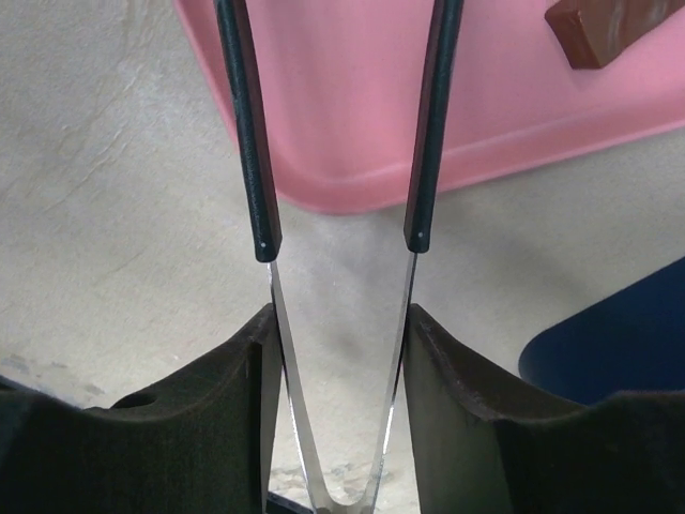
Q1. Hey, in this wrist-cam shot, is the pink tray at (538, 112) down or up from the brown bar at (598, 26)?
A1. down

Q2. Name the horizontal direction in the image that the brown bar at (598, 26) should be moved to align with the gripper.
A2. left

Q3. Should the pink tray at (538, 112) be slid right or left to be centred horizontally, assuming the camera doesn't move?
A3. left

